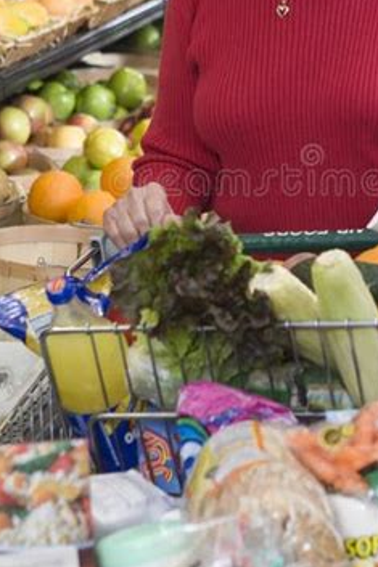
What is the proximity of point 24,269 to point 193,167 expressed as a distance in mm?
516

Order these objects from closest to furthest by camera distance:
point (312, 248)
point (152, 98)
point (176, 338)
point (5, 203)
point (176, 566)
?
point (176, 566) < point (176, 338) < point (312, 248) < point (5, 203) < point (152, 98)

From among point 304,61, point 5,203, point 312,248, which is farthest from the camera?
point 5,203

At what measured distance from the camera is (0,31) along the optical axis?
3920 millimetres

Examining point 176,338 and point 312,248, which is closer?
point 176,338

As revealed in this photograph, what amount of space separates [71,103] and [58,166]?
0.53m

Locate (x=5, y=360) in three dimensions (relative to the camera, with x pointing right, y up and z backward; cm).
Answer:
(-27, -11, -254)

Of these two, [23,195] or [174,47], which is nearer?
[174,47]

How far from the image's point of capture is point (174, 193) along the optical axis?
2804 mm

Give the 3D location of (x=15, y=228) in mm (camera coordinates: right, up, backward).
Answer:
(-358, 113, -3481)

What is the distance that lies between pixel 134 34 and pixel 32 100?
1177mm

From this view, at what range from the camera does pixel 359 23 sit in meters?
2.66

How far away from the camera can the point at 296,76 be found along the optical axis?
2.67 meters

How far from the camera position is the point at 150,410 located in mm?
1887

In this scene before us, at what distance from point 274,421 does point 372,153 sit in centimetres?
105

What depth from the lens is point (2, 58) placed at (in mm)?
3811

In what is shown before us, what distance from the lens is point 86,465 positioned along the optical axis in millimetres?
1507

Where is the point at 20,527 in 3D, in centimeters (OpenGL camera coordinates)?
(-14, -21, -147)

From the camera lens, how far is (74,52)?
14.2 ft

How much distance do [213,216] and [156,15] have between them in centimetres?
329

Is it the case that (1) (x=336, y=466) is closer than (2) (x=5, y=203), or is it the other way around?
(1) (x=336, y=466)

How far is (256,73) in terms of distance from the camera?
269cm

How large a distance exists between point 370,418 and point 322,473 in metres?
0.08
